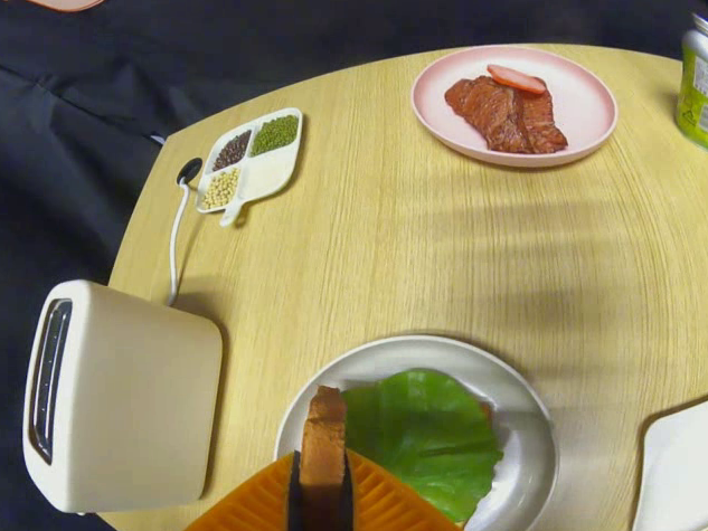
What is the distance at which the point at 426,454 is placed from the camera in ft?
0.664

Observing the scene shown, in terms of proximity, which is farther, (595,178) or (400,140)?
(400,140)

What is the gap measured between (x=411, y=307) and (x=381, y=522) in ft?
0.698

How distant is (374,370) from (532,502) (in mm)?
162

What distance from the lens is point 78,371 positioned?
19.1 centimetres

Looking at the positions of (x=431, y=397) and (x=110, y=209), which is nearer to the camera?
(x=431, y=397)

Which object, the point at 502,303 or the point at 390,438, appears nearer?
the point at 390,438

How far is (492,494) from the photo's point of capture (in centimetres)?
18.9

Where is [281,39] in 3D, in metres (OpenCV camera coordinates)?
(-0.114, -0.469, 0.527)

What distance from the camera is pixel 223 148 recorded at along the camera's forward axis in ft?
1.642

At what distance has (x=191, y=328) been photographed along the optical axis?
11.81 inches

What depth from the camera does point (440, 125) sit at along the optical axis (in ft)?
1.113

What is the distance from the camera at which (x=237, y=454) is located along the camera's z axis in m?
0.288

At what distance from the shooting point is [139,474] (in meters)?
0.211

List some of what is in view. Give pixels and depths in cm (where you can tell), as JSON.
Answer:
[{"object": "white cord", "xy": [173, 272]}, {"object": "toaster", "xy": [120, 396], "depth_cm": 21.7}, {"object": "white plate", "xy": [530, 429], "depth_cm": 19.7}, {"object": "greens", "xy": [426, 435], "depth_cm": 20.9}, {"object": "green can", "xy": [706, 92]}, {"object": "empty white tray", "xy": [701, 464]}]

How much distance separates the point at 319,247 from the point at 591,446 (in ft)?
0.991

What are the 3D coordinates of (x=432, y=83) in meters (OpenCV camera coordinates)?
(0.093, -0.241, 0.366)

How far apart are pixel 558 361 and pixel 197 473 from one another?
328 millimetres
